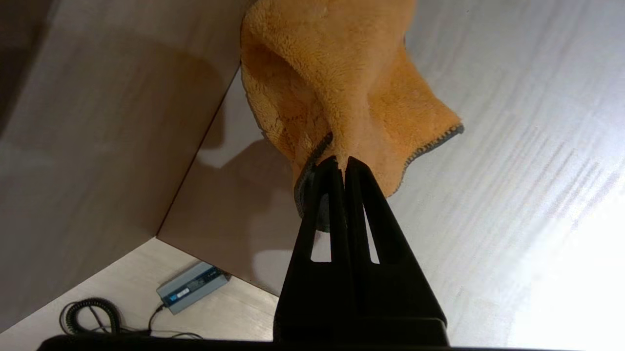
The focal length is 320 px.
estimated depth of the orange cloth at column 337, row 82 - 0.139 metres
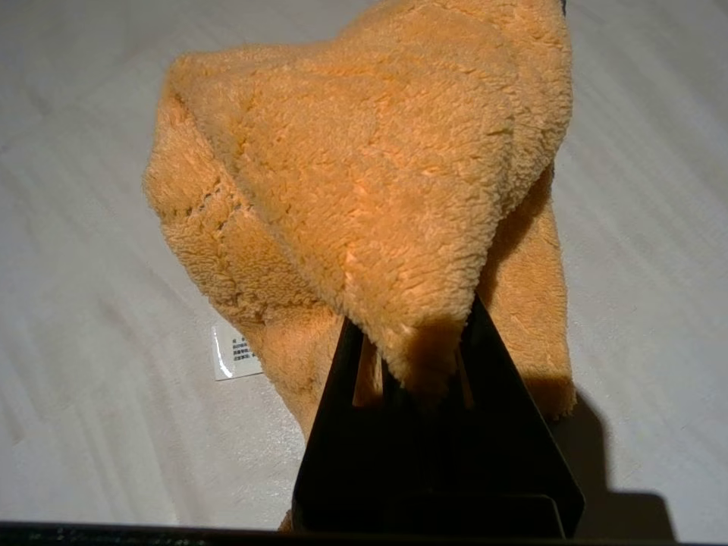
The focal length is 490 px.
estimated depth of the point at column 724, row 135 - 0.193 metres
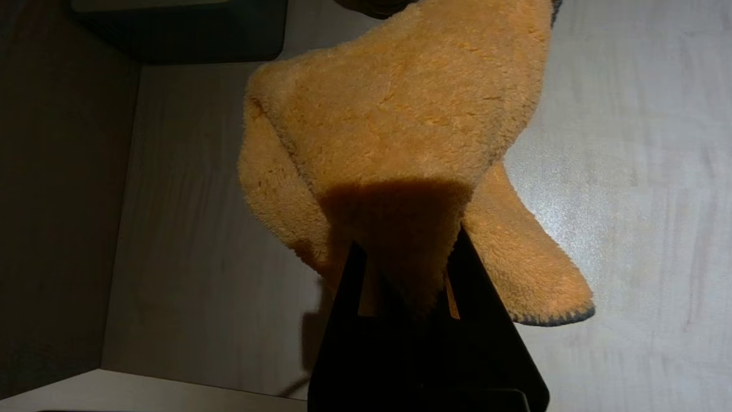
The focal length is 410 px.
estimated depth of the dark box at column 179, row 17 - 0.341 metres
